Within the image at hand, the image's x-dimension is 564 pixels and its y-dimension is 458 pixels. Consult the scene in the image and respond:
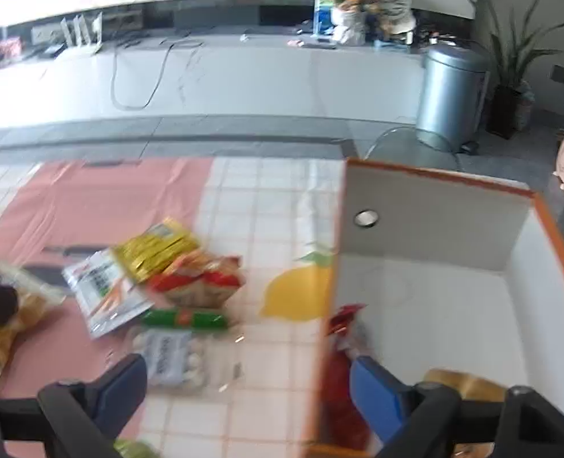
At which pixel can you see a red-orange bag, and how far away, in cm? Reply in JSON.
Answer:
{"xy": [202, 278], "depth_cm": 38.0}

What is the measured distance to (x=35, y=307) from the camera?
0.369 m

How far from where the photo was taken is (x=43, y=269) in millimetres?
450

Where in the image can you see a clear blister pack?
[172, 362]

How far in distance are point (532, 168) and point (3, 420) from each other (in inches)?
78.27

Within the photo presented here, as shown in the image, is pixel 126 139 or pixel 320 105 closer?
pixel 126 139

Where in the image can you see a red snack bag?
(341, 378)

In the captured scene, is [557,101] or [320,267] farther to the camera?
[557,101]

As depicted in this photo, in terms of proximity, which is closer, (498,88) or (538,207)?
(538,207)

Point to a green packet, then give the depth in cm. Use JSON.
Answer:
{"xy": [138, 453], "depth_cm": 24.9}

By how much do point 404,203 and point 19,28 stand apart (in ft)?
7.306

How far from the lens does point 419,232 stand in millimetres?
461

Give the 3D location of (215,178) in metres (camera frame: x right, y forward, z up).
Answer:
(-0.096, 0.613, 0.073)

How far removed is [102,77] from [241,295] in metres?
1.644

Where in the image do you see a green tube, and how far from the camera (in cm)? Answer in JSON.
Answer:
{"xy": [185, 320], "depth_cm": 37.7}

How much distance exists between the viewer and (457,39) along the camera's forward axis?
5.786 ft

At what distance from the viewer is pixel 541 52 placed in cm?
158.5

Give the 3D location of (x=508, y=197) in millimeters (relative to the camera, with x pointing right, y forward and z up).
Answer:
(242, 413, 37)

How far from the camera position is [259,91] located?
5.841 ft

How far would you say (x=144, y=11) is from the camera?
179.1 centimetres

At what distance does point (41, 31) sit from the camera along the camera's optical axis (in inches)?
69.74

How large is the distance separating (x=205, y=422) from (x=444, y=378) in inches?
8.05

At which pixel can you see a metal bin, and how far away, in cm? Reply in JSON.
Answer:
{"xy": [450, 98], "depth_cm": 157.7}
